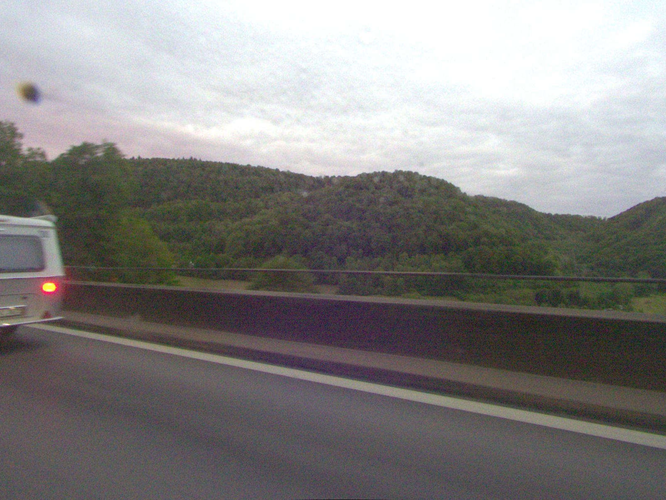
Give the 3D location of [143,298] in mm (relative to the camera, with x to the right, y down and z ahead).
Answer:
(-4025, 993, 8763)

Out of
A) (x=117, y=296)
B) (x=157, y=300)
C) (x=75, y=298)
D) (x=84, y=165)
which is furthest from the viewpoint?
(x=84, y=165)

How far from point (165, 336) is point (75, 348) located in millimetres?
1393

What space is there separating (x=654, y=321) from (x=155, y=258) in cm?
7350

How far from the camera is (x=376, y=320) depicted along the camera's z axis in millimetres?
5798

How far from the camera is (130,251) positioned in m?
67.6

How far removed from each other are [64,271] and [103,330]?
2.09 metres

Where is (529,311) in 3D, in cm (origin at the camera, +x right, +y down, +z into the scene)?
(236, 71, 484)

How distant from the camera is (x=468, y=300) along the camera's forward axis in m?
5.29

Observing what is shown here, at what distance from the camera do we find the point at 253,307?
7064mm

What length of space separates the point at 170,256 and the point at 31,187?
24.2 metres

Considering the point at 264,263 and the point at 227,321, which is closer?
the point at 227,321

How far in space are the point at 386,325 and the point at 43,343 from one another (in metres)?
6.14

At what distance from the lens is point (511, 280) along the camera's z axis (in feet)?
16.5

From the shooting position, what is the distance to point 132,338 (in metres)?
7.69

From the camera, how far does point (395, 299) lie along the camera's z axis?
6.14 m

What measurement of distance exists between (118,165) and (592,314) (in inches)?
2224

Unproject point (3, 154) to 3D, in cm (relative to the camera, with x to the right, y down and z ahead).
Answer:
(-4110, -1144, 5190)

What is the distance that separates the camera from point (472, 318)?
5.10m

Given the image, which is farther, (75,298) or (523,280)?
(75,298)

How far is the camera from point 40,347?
22.6 ft

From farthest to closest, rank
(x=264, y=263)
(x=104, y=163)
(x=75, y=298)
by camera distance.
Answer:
(x=264, y=263) → (x=104, y=163) → (x=75, y=298)

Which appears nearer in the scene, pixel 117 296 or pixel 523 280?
pixel 523 280
